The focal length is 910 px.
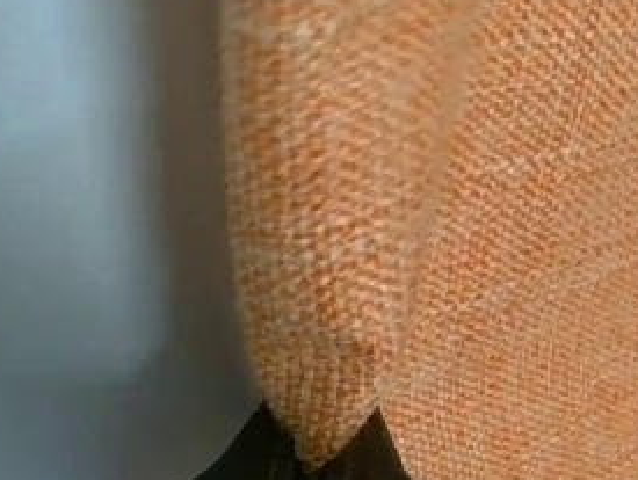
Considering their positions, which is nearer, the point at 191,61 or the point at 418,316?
the point at 191,61

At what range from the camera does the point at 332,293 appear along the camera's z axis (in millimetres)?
119

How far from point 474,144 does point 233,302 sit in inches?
1.78

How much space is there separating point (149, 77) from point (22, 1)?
0.017 metres

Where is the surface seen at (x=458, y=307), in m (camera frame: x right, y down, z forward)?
(0.025, 0.012, 0.160)

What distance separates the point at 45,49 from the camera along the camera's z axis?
9.9 centimetres

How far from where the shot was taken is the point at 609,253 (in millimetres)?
177

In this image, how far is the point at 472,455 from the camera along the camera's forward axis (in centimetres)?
18.5

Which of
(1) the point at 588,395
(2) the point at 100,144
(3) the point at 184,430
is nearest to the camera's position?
(2) the point at 100,144

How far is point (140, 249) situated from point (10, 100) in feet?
0.088

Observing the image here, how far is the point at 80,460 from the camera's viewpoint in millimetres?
132

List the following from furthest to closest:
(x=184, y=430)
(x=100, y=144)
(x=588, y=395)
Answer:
(x=588, y=395) > (x=184, y=430) > (x=100, y=144)

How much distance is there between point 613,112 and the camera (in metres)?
0.157

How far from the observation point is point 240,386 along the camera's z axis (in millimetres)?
143

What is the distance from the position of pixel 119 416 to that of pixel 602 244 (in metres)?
0.097

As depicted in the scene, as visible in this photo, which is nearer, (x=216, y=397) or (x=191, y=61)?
(x=191, y=61)

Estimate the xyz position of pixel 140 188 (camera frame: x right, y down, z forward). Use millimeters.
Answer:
(-22, -6, 115)

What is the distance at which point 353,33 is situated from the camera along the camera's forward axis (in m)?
0.111

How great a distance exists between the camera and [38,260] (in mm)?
112

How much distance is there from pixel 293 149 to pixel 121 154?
0.81 inches

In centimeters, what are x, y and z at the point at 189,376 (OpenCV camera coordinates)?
(-1.9, 2.1, 13.6)

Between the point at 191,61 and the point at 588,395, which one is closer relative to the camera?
the point at 191,61
